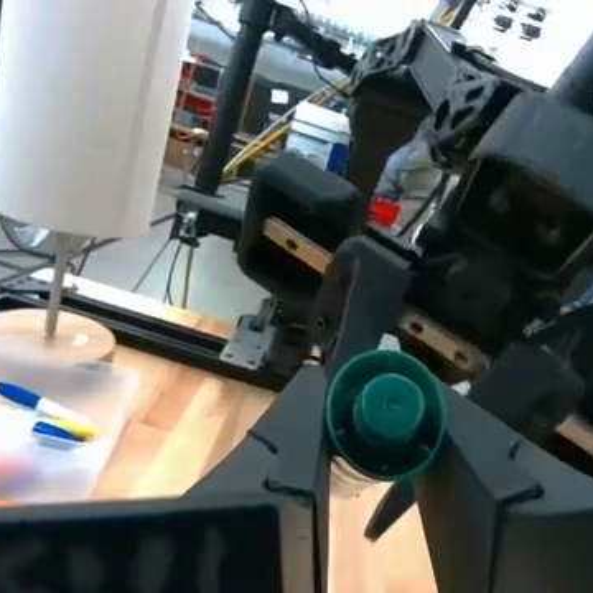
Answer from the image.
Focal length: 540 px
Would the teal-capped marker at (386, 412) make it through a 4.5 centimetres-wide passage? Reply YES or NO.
YES
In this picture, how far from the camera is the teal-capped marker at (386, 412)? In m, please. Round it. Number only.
0.08
